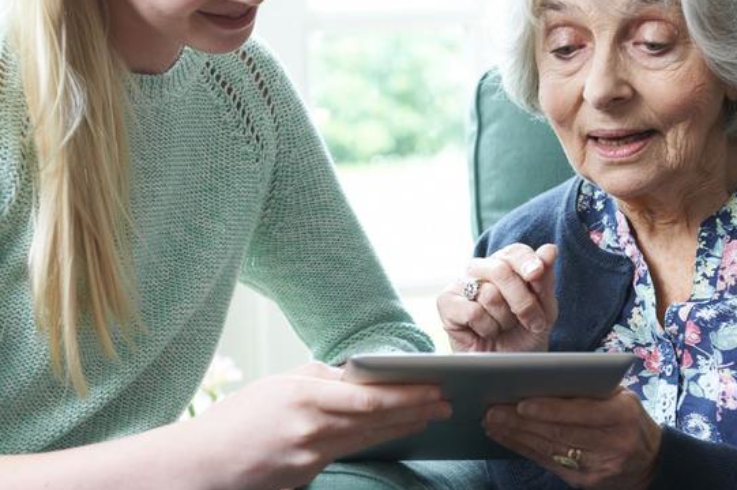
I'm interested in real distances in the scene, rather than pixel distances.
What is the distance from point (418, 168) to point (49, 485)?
2.55m

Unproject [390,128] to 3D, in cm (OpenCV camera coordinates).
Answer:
(5, -28, 373)

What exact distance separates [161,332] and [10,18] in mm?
331

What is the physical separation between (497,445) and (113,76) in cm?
50

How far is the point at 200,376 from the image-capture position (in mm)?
1579

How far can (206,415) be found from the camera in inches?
50.2

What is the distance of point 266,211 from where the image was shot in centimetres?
166

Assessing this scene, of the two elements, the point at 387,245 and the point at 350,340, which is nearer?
the point at 350,340

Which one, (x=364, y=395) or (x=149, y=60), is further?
(x=149, y=60)

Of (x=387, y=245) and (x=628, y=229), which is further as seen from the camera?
(x=387, y=245)

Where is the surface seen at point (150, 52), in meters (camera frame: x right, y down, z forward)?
(-0.21, -0.18, 1.50)

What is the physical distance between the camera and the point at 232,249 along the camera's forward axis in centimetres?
158

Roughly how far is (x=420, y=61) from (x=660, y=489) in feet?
6.58

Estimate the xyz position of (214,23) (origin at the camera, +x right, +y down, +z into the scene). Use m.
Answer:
(-0.14, -0.20, 1.43)

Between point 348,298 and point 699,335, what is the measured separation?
0.37 meters

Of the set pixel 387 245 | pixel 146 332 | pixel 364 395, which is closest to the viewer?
pixel 364 395

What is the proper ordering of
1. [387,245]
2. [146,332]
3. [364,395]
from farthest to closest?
[387,245] > [146,332] > [364,395]

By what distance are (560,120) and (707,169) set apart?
0.53 ft

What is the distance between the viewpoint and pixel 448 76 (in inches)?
129

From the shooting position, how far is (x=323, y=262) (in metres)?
1.67

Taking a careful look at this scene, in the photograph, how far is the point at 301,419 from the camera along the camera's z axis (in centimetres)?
123

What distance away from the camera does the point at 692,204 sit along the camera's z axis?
5.43ft

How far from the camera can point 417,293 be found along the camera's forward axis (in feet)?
10.5
